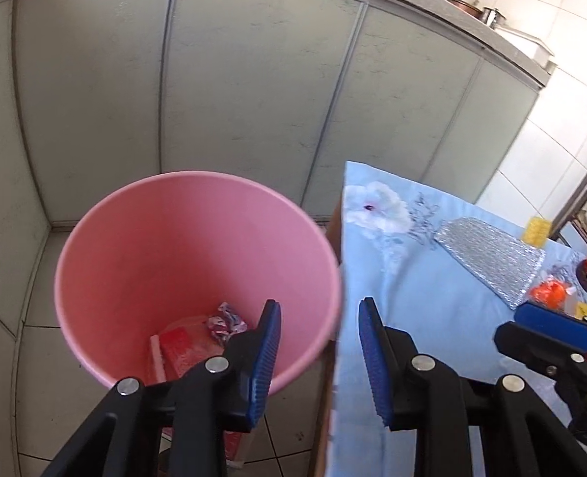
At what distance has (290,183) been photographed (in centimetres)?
81.9

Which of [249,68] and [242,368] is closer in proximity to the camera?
[242,368]

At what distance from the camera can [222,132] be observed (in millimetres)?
657

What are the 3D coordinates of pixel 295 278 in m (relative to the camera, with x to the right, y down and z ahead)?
(0.001, 0.039, 0.288)

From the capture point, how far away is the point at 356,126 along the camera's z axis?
0.73m

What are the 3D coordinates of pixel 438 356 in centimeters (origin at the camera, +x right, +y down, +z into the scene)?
(11.3, 9.5, 20.8)

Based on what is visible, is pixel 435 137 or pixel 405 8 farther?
pixel 435 137

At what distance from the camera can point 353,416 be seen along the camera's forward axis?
15.9cm

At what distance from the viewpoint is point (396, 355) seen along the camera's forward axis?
0.270 ft

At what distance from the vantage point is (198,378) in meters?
0.07

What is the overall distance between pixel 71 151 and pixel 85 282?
56.8cm

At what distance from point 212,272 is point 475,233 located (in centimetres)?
32.4

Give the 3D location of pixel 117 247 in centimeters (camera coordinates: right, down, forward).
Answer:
(-17.2, 0.9, 25.8)

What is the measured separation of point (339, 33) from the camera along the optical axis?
0.54m

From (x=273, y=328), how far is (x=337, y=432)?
0.319ft

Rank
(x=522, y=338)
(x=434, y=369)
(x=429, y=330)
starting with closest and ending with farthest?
(x=434, y=369)
(x=522, y=338)
(x=429, y=330)

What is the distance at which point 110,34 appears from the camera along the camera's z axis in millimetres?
413

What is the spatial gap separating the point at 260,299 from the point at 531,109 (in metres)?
1.14

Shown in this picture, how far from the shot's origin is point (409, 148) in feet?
2.69

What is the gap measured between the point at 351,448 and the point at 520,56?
1044mm

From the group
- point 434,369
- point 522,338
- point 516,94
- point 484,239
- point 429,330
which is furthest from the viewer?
point 516,94

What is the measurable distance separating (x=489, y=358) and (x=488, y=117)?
88.2 cm

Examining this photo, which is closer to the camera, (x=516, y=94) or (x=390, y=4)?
(x=390, y=4)
